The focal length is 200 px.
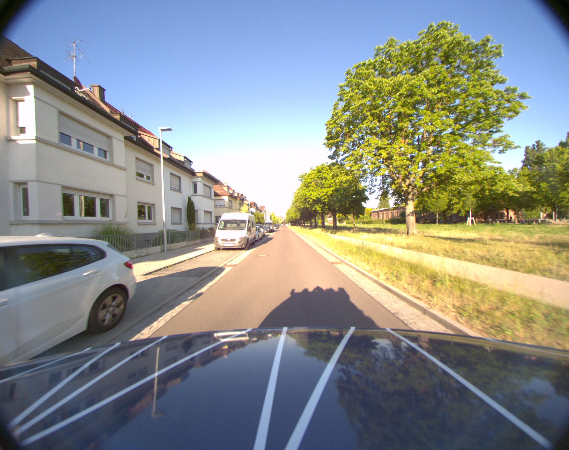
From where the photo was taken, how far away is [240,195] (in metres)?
50.6

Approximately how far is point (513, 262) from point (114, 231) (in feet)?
51.5

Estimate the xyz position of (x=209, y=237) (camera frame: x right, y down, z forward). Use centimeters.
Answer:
(-804, 106, 2124)

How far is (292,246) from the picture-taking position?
15.7 m

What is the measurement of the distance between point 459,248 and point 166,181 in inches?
809

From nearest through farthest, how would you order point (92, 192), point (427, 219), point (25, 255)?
point (25, 255), point (92, 192), point (427, 219)

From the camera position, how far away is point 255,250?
13.2m

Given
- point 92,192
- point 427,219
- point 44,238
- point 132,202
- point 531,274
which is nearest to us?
point 531,274

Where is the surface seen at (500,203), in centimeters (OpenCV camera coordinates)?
(4645, -521, 4327)

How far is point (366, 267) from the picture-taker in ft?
24.5

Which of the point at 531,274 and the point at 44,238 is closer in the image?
the point at 531,274

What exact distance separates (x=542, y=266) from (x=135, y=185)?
64.6 feet

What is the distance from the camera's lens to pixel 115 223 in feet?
35.0

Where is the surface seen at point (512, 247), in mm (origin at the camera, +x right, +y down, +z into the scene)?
(10362, 935, 9148)

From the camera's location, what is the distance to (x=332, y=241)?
1636cm

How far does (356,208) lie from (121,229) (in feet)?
65.5

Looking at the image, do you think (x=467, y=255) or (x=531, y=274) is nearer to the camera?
(x=531, y=274)

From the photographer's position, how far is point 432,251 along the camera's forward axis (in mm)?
9336

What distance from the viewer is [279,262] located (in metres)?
8.96

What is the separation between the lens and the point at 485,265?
21.6 feet

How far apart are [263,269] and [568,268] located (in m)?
8.93

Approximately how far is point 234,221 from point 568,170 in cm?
3516

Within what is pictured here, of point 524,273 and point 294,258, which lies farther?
point 294,258
